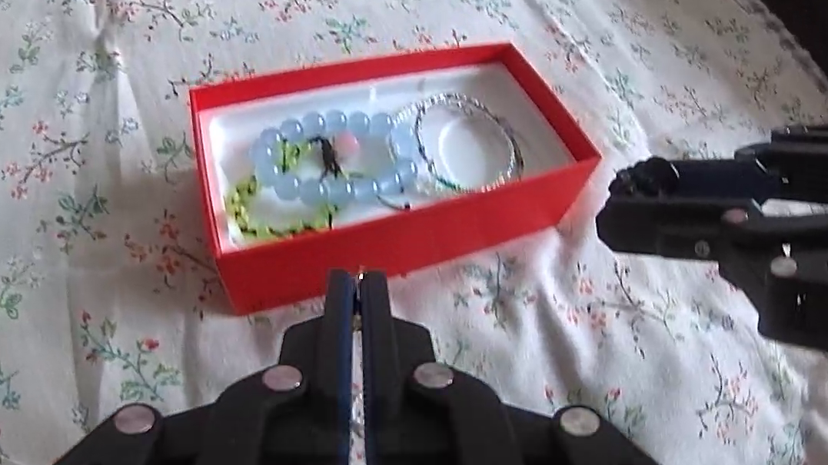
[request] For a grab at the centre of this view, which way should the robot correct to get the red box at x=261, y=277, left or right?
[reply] left
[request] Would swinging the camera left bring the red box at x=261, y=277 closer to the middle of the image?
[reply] yes
